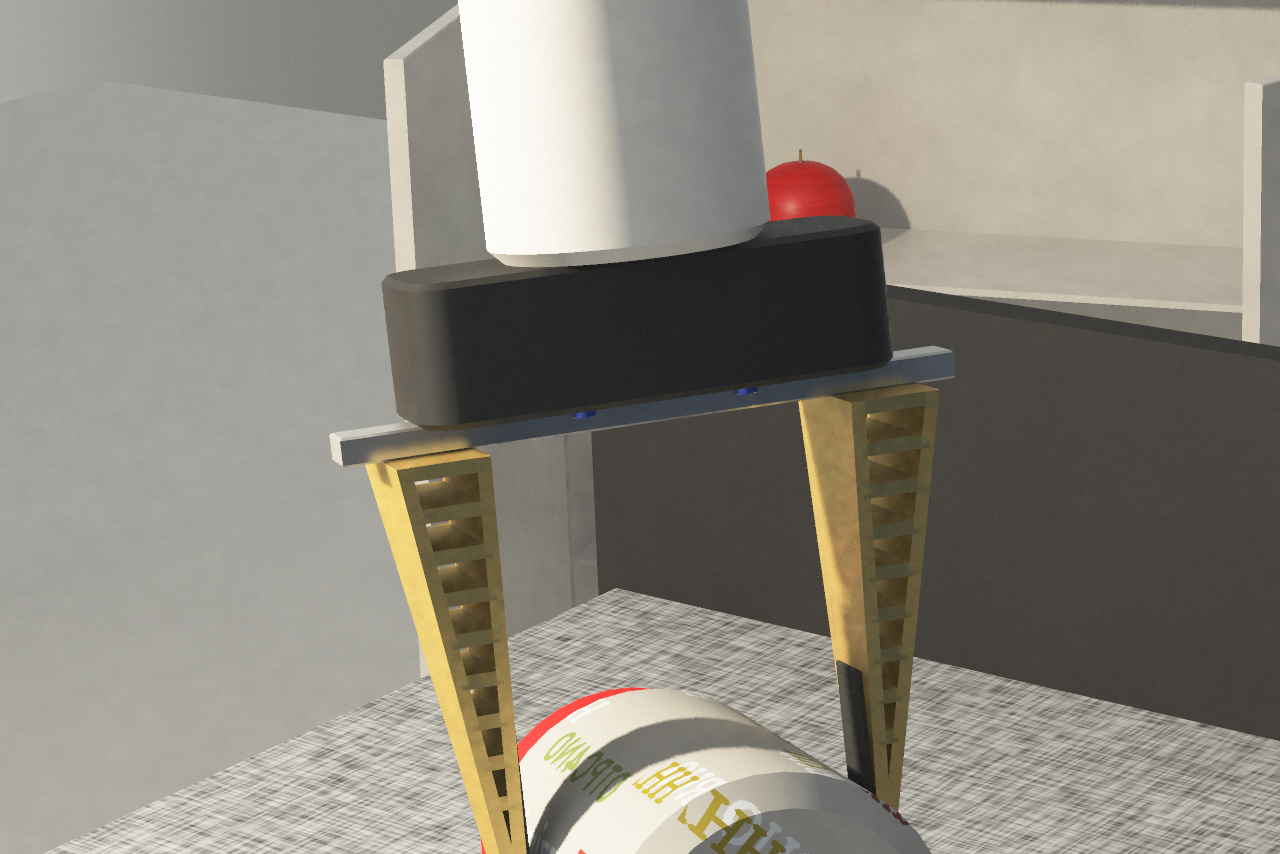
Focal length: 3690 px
- how far away is the spot at (869,227) from the camera in this shot
(Unit: centimeters) Reply in plain English.
- About 75 centimeters from the camera.
- The spot at (547,256) and the spot at (774,197): how much farther off is the second one? (Unit: centimeters) Reply in plain English.
- Estimated 213 centimeters.
- From the camera, how far is the spot at (571,5)? (Unit: centimeters) Reply in plain English.
- That's 72 centimeters.
- Looking at this photo, what's the depth of the spot at (802,525)? (Unit: centimeters) Reply in plain English.
- I'd say 183 centimeters.
- Report the depth value at the spot at (601,476). (Unit: centimeters) Reply in plain English.
- About 190 centimeters from the camera.
